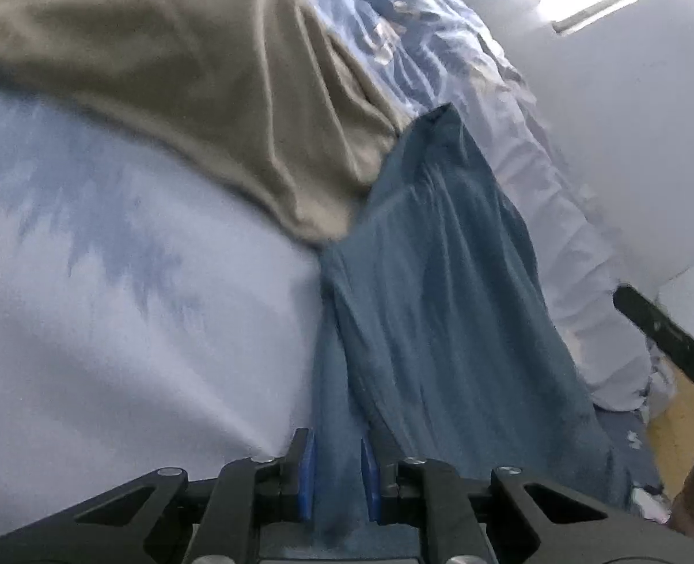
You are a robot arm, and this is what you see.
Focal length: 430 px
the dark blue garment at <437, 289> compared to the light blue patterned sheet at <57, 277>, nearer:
the light blue patterned sheet
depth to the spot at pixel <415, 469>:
0.091 meters
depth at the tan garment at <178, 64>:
0.168 meters
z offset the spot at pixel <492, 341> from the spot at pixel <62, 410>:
0.249 meters
